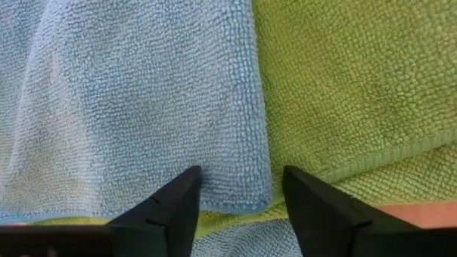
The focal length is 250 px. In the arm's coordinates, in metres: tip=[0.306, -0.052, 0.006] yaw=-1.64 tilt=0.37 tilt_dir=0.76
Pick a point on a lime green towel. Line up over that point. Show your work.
Lime green towel: at (352, 84)
Spot straight below the gripper: (241, 181)
Gap right in the picture ≈ 0.042 m
Gap up in the picture ≈ 0.041 m
Picture right, in the arm's axes = (cos(yaw), sin(yaw)) = (cos(-1.64), sin(-1.64)) = (-0.069, -0.998)
Picture up, in the arm's axes = (-sin(yaw), cos(yaw)) = (0.998, -0.069)
Move = gap right × picture right + gap up × picture up = 0.042 × (-0.069, -0.998) + 0.041 × (0.998, -0.069) = (0.038, -0.045) m
Target = tip + move = (0.306, -0.052) + (0.038, -0.045) = (0.344, -0.097) m
Length of the move = √(0.038² + (-0.045)²) = 0.059 m
Lined up before moving (within 0.02 m)? 0.059 ≥ 0.02, so no
